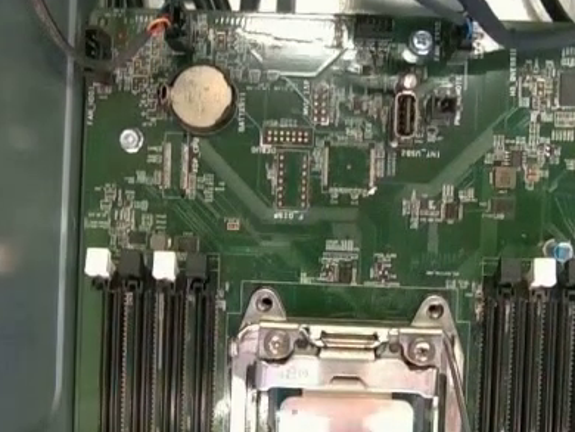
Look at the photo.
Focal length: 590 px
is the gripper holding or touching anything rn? No gripper is visible in the photo, and nothing is seen being held or touched.
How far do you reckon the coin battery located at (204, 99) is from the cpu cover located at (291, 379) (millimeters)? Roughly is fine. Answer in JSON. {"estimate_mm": 93}
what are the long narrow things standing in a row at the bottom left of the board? memory (RAM) slots
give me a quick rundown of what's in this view It's a close view of a green computer motherboard with a metal CPU socket frame at the bottom centre and memory slots on both sides of it. A round coin cell, chips, pin headers and a USB port sit on the upper part of the board. Some dark cables run along the top edge, and a plain grey-blue surface fills the left side.
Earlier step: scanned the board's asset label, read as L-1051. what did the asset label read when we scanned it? L-1051
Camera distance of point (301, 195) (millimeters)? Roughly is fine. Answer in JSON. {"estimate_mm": 193}
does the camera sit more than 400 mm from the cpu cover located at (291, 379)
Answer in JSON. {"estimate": false}
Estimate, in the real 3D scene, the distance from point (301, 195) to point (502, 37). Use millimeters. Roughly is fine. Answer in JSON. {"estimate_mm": 78}
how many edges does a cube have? A cube has 12 edges.
